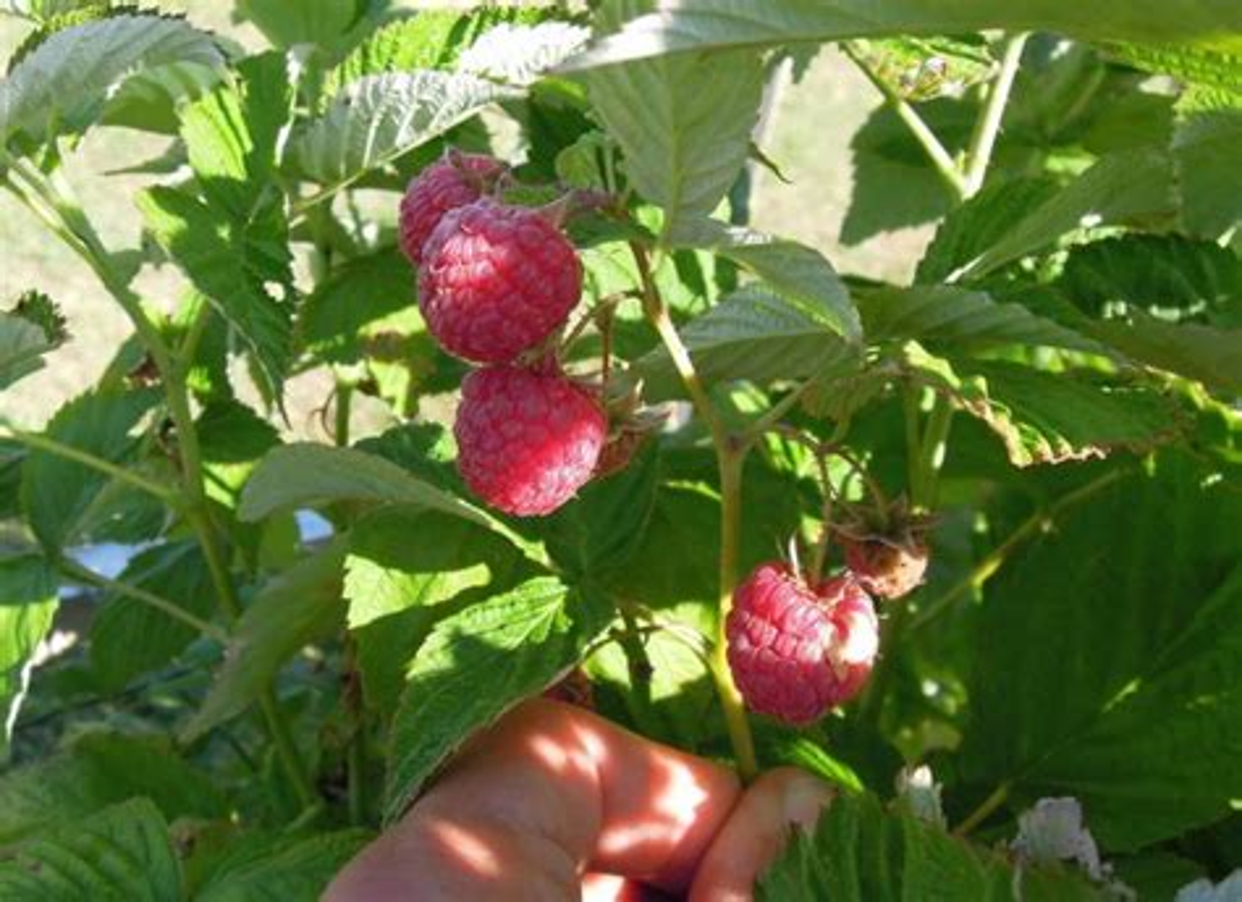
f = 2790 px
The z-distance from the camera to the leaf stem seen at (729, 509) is 14.7 in.
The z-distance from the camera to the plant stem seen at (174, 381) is 17.2 in.
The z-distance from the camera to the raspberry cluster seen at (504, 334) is 13.4 in.
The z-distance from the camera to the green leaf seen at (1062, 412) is 14.5 in.
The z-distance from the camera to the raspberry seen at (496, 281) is 13.0 in.
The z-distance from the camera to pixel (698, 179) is 13.3 in.
